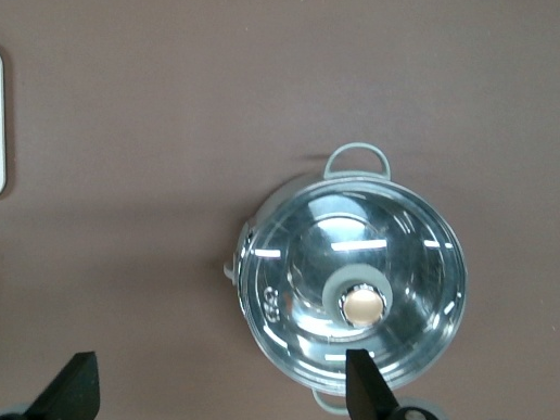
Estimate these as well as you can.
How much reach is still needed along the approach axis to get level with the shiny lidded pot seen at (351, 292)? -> Roughly 0.232 meters.
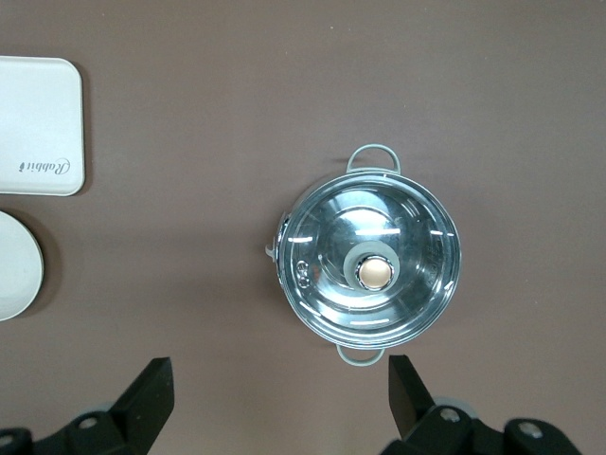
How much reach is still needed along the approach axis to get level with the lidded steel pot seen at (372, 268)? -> Roughly 0.270 meters.
